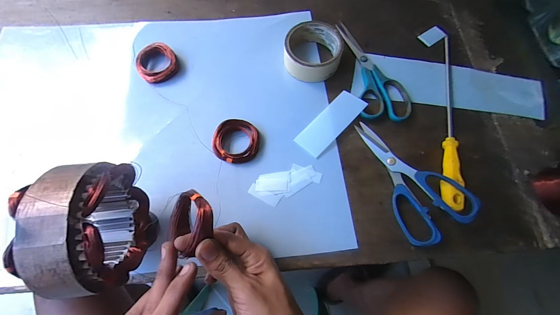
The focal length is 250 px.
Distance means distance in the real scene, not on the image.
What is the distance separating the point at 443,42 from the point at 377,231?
35.2 cm

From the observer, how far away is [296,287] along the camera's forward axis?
2.905ft

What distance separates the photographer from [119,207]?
282mm

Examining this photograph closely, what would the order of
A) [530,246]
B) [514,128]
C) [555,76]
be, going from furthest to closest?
[555,76]
[514,128]
[530,246]

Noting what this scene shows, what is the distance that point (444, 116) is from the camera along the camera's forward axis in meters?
0.382

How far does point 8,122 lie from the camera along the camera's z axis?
38.7cm

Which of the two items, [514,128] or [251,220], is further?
[514,128]

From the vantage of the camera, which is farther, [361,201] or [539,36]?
[539,36]

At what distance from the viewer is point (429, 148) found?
36.7cm

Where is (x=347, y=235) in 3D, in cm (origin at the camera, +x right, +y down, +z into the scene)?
(8.6, 10.0, 32.4)

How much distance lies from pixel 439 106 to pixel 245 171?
31.3cm

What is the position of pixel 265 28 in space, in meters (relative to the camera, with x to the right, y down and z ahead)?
(-0.026, -0.225, 0.441)

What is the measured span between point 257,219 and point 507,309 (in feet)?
2.792

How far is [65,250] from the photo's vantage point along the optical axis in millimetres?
192

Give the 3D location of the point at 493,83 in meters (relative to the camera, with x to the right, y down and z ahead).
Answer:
(0.346, -0.121, 0.410)

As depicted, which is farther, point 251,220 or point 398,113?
point 398,113

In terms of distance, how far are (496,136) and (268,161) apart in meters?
0.342

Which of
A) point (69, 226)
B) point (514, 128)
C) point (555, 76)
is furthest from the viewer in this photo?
point (555, 76)

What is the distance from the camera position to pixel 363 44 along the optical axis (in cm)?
43.3

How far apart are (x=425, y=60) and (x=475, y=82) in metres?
0.087

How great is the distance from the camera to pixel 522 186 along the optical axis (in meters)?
0.351

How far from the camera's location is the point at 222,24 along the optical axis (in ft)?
1.458

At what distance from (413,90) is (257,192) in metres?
0.292
